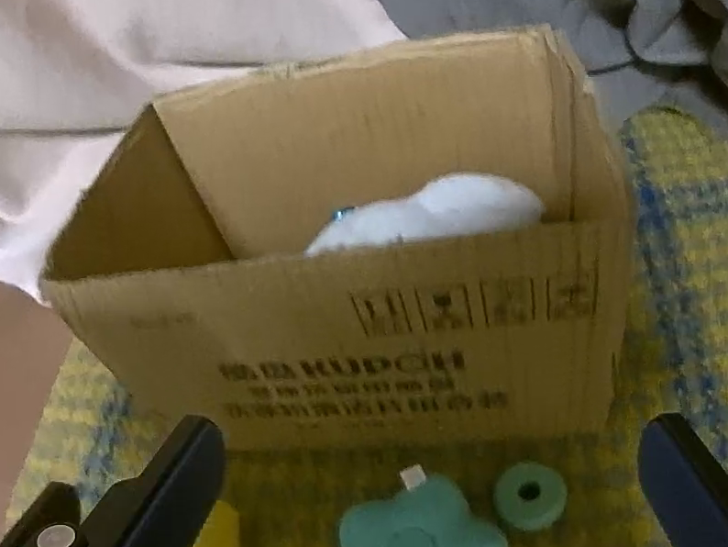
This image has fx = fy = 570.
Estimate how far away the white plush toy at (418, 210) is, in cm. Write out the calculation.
True size ≈ 9.1 cm
Edge pixels: (328, 222), (536, 195)
Apparent size = √((536 − 328)² + (222 − 195)²) = 210 px
Depth = focal length × true size / apparent size = 570 × 9.1 / 210 = 24.7 cm
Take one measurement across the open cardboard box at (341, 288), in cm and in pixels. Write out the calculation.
True size ≈ 18.1 cm
Edge pixels: (321, 66), (356, 448)
Apparent size = √((356 − 321)² + (448 − 66)²) = 384 px
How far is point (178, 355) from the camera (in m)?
0.20
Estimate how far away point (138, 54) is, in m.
0.36
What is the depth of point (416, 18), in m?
0.37
